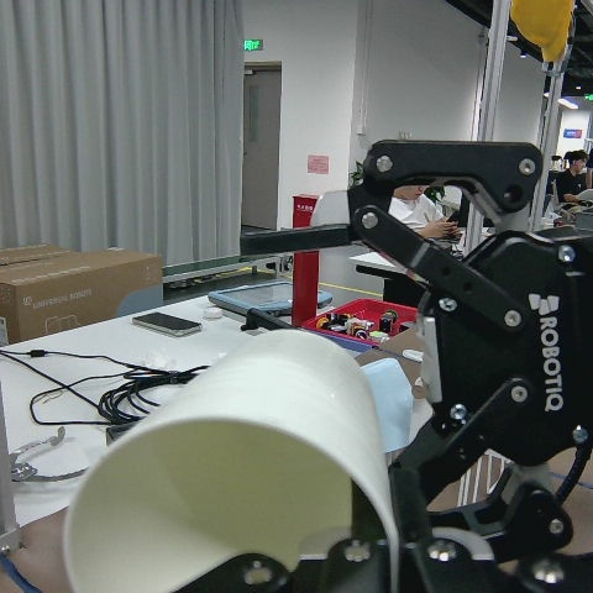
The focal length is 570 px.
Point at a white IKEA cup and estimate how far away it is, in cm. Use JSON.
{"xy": [245, 463], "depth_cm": 18.6}
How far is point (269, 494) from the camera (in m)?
0.188
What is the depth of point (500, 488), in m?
0.215
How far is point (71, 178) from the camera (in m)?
3.615
